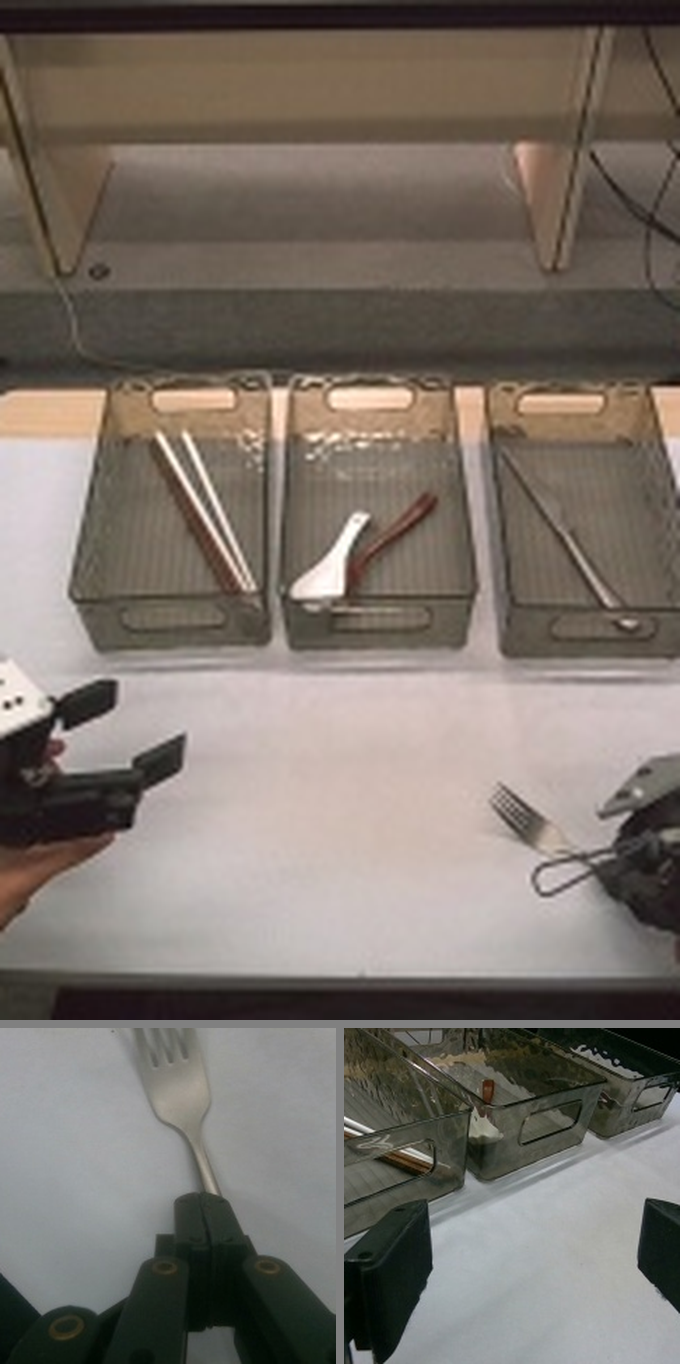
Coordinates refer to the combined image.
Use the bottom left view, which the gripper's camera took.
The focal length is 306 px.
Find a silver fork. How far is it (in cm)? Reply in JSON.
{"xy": [177, 1076], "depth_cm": 11.9}
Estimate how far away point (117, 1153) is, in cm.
11.7
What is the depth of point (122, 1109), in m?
0.119
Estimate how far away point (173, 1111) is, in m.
0.117
